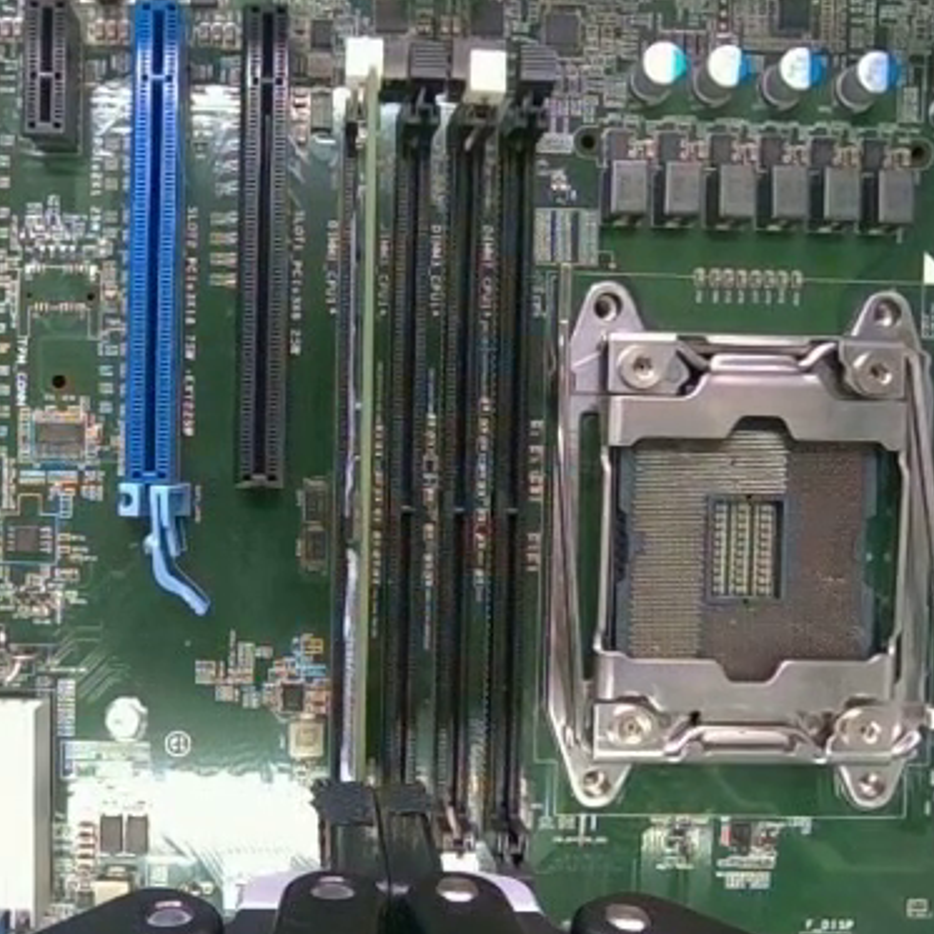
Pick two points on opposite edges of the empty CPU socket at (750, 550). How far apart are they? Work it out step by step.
True size ≈ 8.3 cm
Endpoints: (749, 758), (753, 335)
Apparent size = sqrt((753 - 749)^2 + (758 - 335)^2) = 423 px
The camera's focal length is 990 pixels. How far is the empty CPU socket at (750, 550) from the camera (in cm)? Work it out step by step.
Depth = focal length * true size / apparent size = 990 * 8.3 / 423 = 19.4 cm
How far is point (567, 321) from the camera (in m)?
0.20
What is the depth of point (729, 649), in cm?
19.5
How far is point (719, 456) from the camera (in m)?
0.19
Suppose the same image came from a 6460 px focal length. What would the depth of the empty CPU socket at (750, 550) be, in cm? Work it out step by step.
Depth = focal length * true size / apparent size = 6460 * 8.3 / 423 = 126.8 cm
